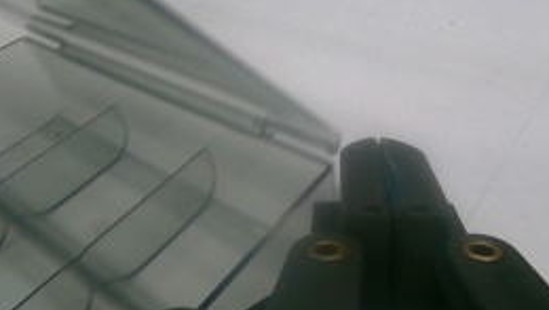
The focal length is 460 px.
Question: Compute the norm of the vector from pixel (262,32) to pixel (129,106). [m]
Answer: 0.093 m

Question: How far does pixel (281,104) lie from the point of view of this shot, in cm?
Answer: 23.7 cm

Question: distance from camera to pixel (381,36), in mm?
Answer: 268 mm

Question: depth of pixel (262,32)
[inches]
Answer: 11.6 in

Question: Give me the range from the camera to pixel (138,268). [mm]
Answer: 178 mm

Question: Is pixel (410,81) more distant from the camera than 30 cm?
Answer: no

